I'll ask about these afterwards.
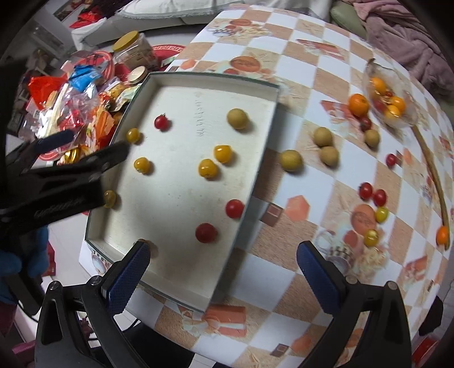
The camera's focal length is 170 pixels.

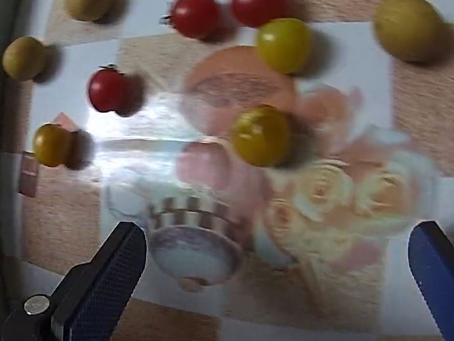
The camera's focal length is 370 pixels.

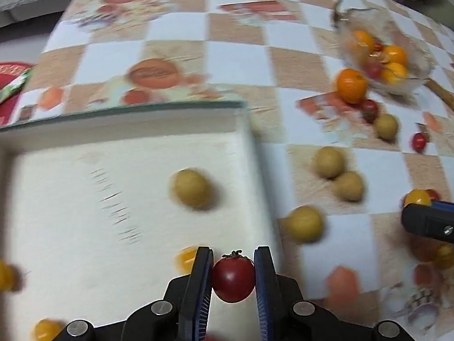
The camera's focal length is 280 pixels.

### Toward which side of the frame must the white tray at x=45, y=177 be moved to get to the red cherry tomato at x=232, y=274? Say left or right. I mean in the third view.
right

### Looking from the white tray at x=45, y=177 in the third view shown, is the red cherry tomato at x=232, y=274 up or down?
down

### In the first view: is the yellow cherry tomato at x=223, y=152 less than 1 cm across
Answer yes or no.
No

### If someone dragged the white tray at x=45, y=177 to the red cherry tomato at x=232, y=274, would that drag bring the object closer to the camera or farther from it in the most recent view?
closer

